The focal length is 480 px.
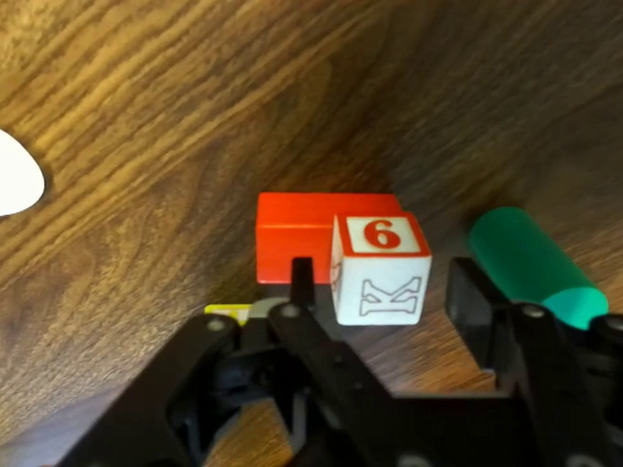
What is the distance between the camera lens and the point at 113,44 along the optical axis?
0.170 metres

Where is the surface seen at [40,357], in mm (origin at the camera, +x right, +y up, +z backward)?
(-147, -67, -252)

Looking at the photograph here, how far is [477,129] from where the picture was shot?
19.7 cm

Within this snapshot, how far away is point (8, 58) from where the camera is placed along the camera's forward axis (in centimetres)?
17.1

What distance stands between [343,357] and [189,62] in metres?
0.129

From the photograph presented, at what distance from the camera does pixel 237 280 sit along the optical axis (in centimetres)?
23.2

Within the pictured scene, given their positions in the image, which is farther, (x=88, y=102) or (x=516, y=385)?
(x=88, y=102)

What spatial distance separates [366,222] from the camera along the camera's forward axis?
0.565 feet

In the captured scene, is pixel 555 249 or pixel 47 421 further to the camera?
pixel 47 421

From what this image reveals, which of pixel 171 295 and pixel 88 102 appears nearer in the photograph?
pixel 88 102

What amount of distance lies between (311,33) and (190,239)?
10.4 cm

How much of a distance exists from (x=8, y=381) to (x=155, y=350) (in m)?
0.088

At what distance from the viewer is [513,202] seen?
8.55 inches

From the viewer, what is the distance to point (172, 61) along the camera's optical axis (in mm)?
175

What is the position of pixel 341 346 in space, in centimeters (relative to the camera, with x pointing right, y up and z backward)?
(0.6, -2.4, -10.2)

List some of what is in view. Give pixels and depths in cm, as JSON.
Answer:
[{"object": "green cylinder", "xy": [537, 266], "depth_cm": 18.2}, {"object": "red rectangular block", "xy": [293, 246], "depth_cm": 18.7}]

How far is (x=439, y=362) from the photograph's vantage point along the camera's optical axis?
0.272 m

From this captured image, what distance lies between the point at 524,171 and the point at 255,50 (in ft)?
0.408
